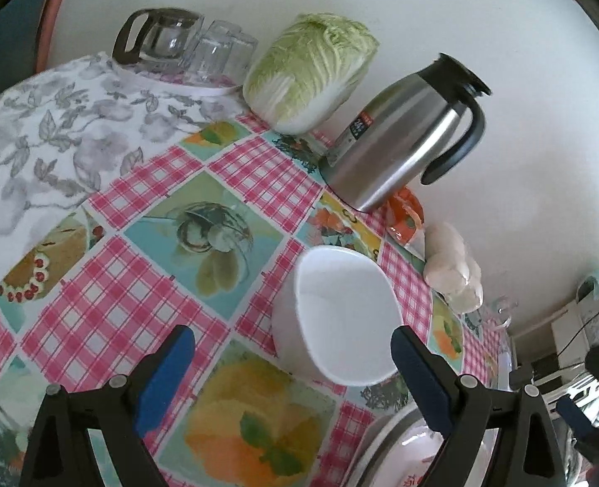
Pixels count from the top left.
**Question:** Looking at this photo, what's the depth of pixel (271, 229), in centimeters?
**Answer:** around 26.5 cm

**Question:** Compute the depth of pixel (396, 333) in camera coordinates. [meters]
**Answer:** around 0.106 m

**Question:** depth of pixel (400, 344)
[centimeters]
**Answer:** around 10.1 cm

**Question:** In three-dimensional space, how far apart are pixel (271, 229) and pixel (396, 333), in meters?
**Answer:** around 0.183 m

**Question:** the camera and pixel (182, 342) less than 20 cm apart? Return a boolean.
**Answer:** true

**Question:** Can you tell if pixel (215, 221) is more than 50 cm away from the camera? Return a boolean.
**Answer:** false

